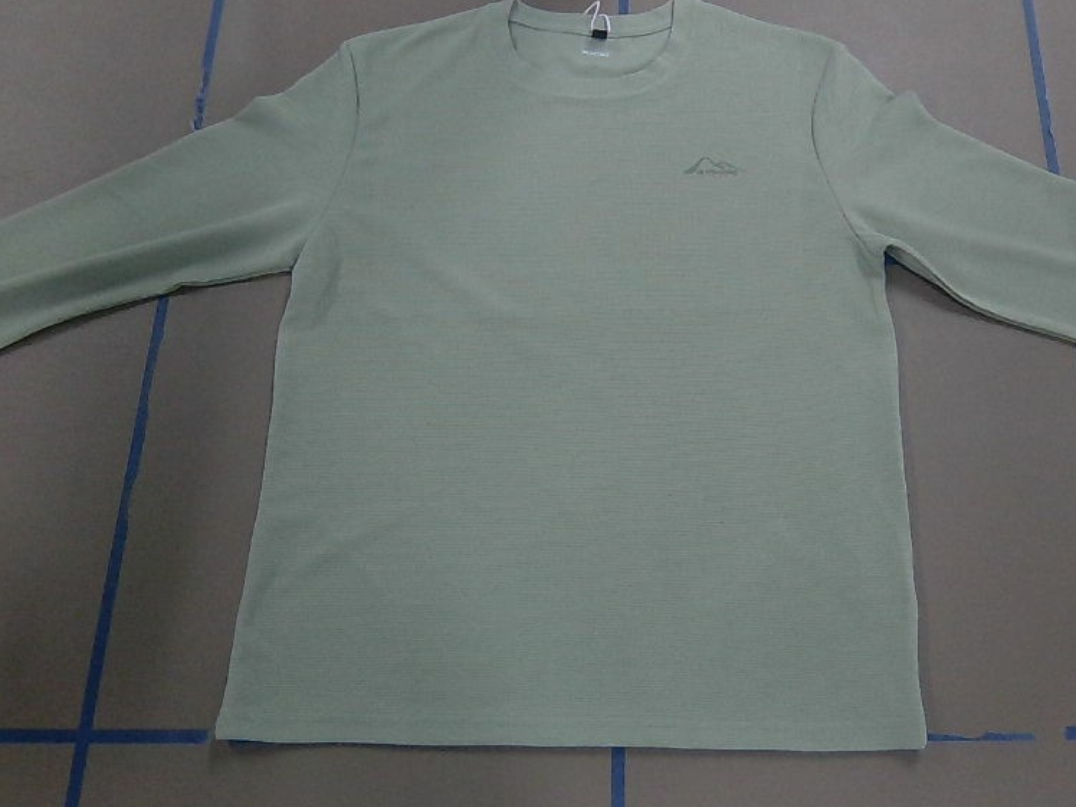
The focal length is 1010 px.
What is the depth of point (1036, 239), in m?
0.905
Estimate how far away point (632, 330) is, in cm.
87.1
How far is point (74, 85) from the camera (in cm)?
96.2
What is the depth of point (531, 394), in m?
0.853
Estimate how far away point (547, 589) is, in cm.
79.5
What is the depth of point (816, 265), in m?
0.897
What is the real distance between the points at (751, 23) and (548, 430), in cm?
45.8
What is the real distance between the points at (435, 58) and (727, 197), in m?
0.318
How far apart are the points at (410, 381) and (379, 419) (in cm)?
4.1
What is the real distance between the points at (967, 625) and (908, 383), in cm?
20.4
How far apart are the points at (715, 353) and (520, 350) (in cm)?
16.8
